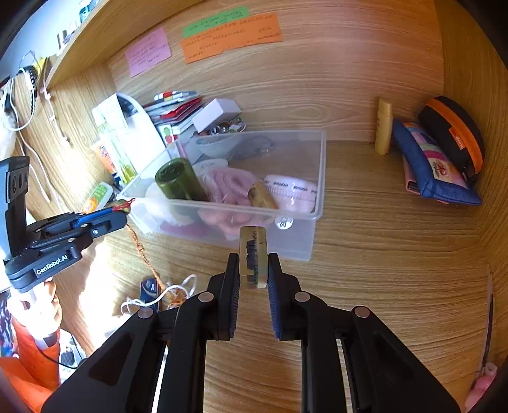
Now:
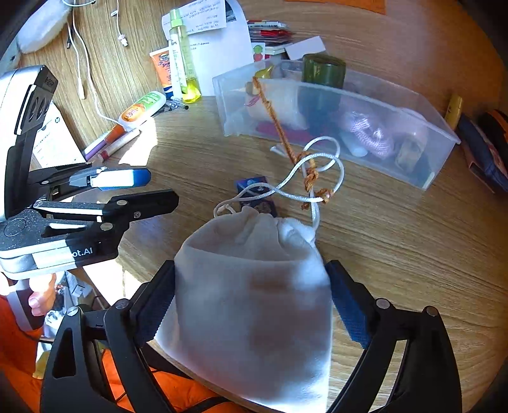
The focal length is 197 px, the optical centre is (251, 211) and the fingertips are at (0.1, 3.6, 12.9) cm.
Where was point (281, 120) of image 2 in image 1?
[170, 222]
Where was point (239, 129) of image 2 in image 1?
[151, 227]
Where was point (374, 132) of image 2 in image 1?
[231, 220]
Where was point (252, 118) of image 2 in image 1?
[156, 218]
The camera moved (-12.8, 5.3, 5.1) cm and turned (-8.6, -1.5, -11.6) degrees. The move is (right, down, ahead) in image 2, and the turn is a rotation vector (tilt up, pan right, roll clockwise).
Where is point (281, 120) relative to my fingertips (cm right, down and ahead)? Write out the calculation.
Same point in image 1: (170, 222)
Lens distortion: too large to triangulate
Estimated depth ≈ 18.6 cm
Right of the camera ≈ 3.1 cm
Down from the camera ≈ -9.3 cm
From the fingertips = (right, down, depth) − fingertips = (3.1, -9.3, 18.6) − (0.1, 3.6, 12.9) = (3.0, -12.9, 5.7) cm
Is that point where the fingertips would close? no
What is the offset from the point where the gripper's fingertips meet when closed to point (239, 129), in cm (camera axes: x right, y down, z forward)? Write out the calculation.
Same point in image 1: (151, 227)
Lens distortion: too large to triangulate
Estimated depth ≈ 22.1 cm
Right of the camera ≈ -1.4 cm
Down from the camera ≈ -9.8 cm
From the fingertips = (right, down, depth) − fingertips = (-1.4, -9.8, 22.1) − (0.1, 3.6, 12.9) = (-1.5, -13.4, 9.2) cm
Is that point where the fingertips would close? no
